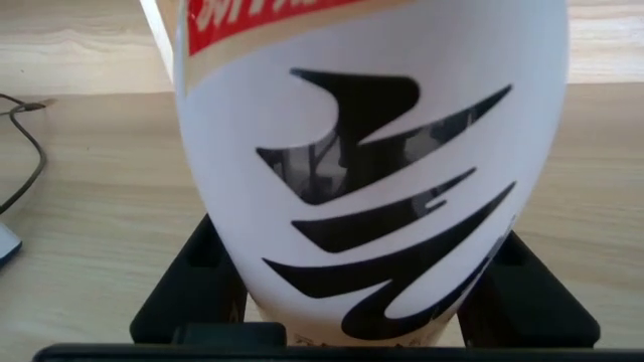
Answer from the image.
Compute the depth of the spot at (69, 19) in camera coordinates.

46.4 centimeters

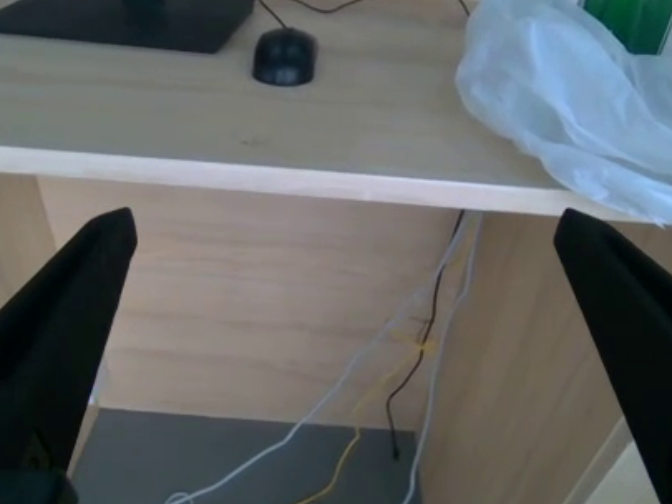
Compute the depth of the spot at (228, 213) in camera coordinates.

87.1 centimeters

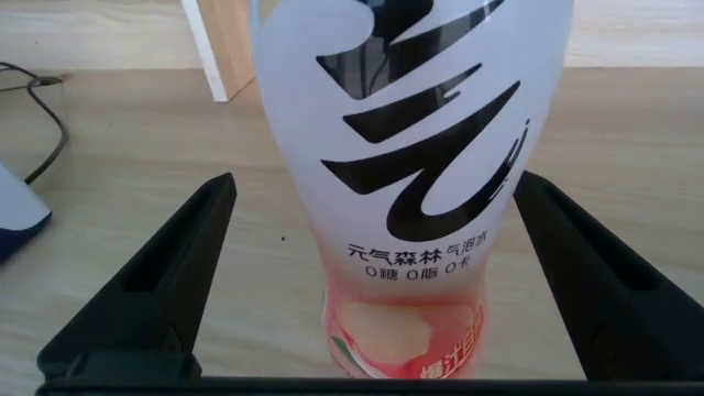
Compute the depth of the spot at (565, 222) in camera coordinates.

9.2 centimeters

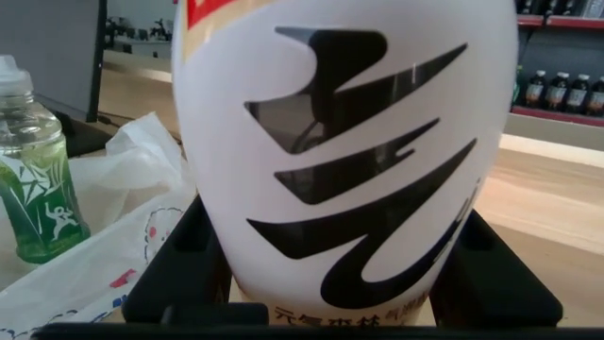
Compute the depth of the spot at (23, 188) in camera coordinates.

30.2 centimeters

